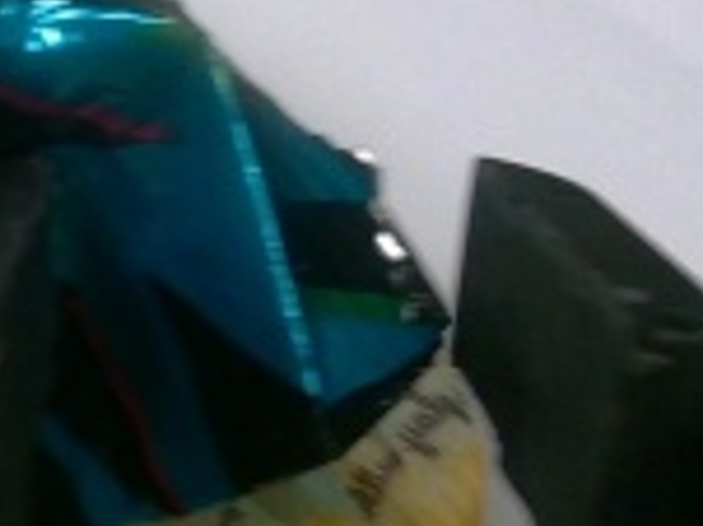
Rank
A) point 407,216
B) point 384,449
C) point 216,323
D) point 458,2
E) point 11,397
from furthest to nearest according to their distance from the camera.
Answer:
point 458,2 → point 407,216 → point 384,449 → point 216,323 → point 11,397

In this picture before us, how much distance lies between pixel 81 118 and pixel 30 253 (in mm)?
14

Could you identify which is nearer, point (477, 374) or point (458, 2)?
point (477, 374)

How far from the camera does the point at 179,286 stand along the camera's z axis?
96 mm

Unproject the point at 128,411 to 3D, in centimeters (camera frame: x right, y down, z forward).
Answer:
(-2.4, 1.6, 10.9)

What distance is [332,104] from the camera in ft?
0.775

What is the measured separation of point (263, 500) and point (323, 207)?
0.195 ft

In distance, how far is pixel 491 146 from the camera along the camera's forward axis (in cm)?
23.4

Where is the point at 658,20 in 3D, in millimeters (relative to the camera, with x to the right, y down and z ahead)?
(72, -59, 258)

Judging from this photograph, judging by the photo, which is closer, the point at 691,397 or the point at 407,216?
the point at 691,397

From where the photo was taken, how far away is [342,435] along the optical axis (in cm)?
8.5

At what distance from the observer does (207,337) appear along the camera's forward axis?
95mm

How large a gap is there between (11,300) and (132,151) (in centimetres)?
2.3

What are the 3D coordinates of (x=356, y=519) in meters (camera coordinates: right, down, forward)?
(0.000, 0.031, 0.129)

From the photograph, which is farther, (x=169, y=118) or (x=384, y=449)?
(x=384, y=449)

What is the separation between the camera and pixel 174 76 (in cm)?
8.7

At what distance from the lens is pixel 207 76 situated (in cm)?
8.7

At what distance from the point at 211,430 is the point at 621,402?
39mm

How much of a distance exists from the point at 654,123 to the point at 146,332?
0.564 ft

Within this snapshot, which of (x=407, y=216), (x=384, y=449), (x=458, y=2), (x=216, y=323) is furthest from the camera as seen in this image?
(x=458, y=2)

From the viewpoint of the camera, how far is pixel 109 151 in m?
0.083

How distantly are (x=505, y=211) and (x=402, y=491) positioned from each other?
0.052 meters

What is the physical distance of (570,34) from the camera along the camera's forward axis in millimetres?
254
